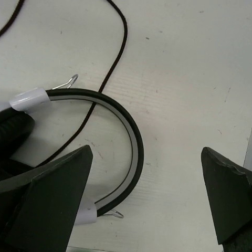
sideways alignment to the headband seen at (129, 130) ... 2.8 cm left
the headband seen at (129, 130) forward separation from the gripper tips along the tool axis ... 8.7 cm
